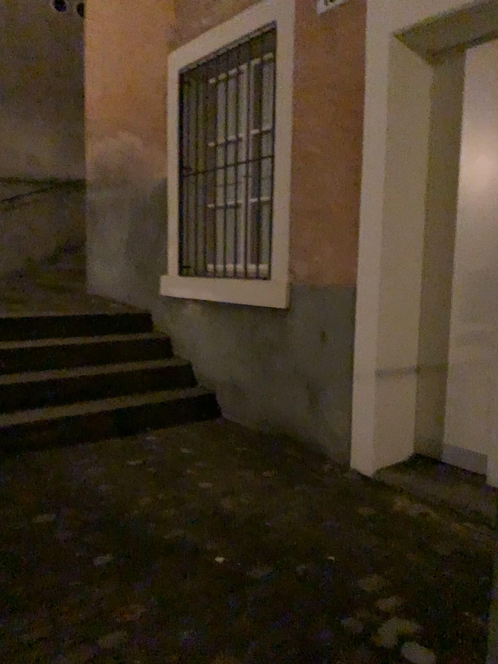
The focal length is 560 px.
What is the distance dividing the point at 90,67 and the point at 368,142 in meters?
3.02

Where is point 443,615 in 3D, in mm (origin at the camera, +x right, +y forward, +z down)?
(573, 1627, 850)

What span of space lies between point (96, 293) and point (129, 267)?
1.40 ft

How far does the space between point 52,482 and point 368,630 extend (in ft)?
5.09

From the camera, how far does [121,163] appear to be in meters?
4.55

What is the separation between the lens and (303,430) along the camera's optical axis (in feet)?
10.1

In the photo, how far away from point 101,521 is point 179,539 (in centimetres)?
34

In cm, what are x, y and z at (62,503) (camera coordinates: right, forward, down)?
(-77, 230, 74)

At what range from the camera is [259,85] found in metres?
3.58

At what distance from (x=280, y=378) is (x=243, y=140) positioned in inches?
63.9

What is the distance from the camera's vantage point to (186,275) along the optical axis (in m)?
4.09

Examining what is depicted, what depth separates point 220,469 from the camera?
2.73 meters

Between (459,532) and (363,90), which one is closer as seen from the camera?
(459,532)

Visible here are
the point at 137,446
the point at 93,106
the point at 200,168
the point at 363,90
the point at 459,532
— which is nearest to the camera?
the point at 459,532

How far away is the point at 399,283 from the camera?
2734 mm

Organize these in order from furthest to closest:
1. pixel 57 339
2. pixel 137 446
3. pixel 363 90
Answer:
pixel 57 339 → pixel 137 446 → pixel 363 90

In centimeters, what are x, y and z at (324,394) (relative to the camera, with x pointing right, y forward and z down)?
(40, 290, 36)

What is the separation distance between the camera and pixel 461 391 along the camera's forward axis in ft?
8.73

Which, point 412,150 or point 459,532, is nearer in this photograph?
point 459,532

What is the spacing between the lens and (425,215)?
2686 millimetres

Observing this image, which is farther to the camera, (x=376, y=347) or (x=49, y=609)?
(x=376, y=347)

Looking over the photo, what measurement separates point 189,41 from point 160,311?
192 cm

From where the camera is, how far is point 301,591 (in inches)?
67.6
